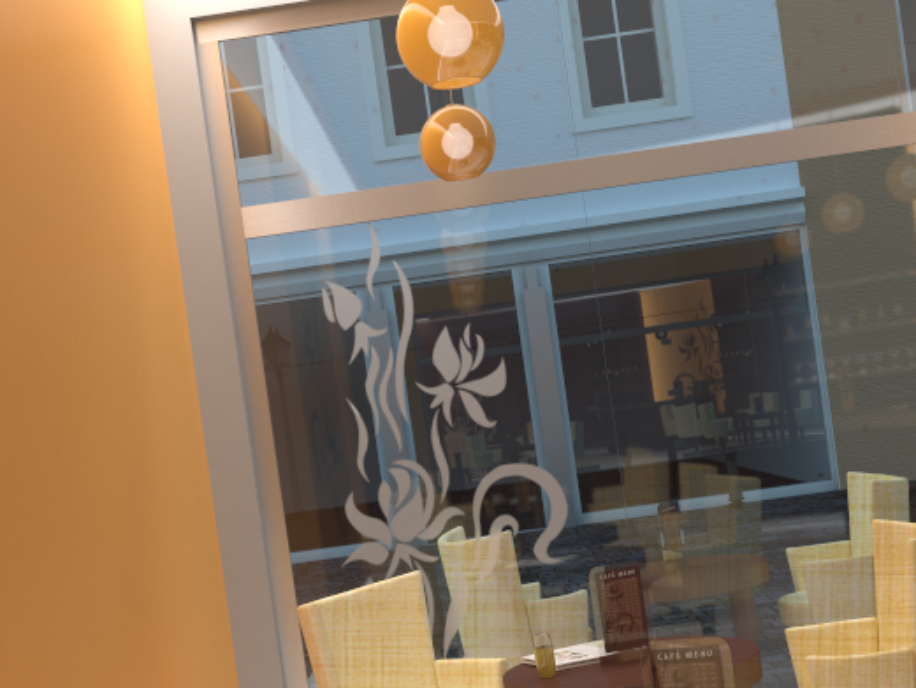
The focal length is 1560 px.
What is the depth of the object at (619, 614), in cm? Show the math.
Endpoints: (614, 565), (625, 651)
True size ≈ 29.6 cm
Apparent size = √((625 - 614)² + (651 - 565)²) = 87 px
Distance from the camera = focal length · true size / apparent size = 1560 · 29.6 / 87 = 530.8 cm
